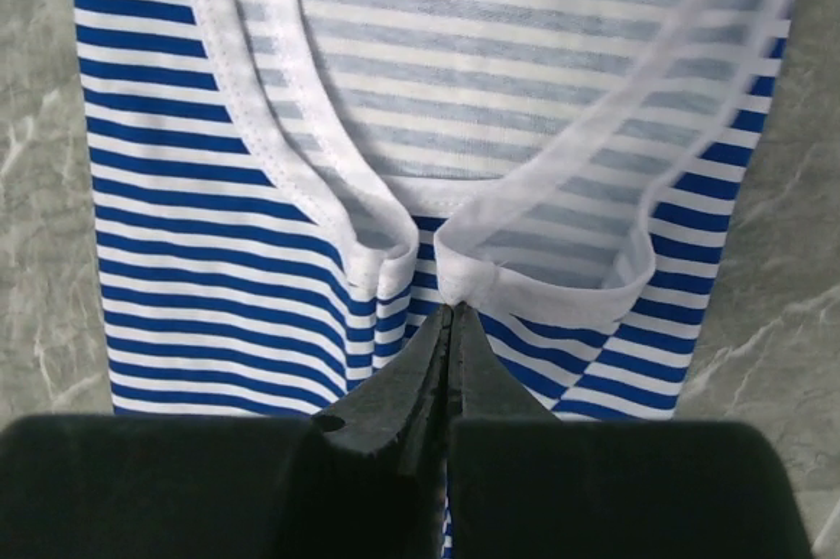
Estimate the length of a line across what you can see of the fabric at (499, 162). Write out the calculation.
Actual size ≈ 20.3 cm
Edges: (91, 162), (746, 162)
Apparent size = 746 − 91 = 655 px
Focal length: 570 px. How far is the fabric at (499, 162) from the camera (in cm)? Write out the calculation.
Depth = focal length × actual size ÷ apparent size = 570 × 20.3 ÷ 655 = 17.7 cm
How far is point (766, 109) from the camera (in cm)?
15.5
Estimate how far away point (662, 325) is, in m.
0.176
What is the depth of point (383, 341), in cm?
18.3
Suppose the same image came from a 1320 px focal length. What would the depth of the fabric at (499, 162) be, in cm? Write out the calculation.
Depth = focal length × actual size ÷ apparent size = 1320 × 20.3 ÷ 655 = 40.9 cm
